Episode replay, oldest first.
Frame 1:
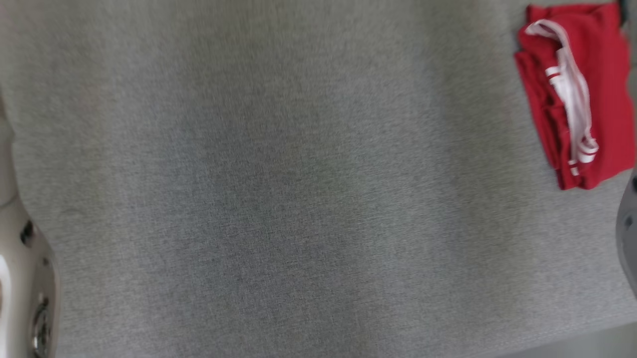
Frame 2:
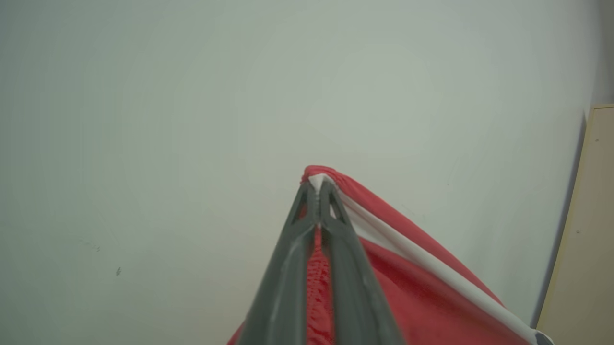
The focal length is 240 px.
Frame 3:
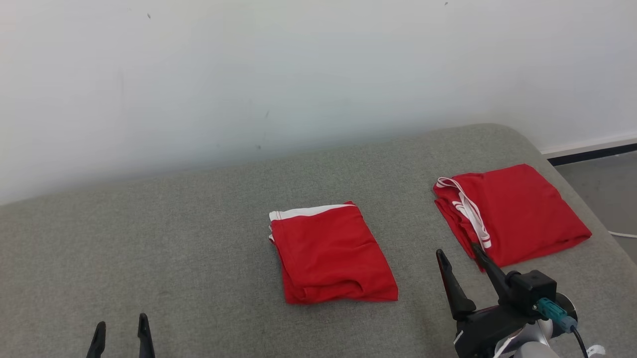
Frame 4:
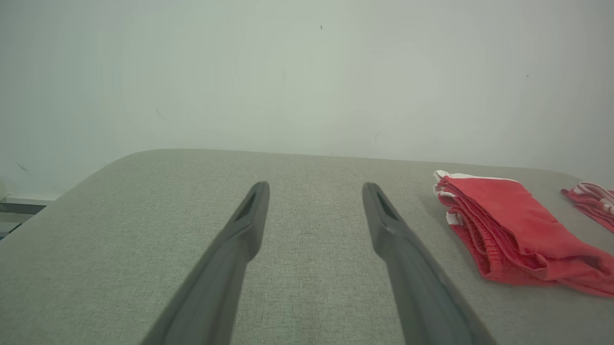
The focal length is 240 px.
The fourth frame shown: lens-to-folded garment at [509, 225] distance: 22.1 cm
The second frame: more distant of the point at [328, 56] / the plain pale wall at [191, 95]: the point at [328, 56]
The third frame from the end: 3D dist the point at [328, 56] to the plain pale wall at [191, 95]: 28.2 cm
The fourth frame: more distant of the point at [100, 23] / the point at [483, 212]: the point at [100, 23]
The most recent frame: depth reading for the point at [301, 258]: 23.9 cm
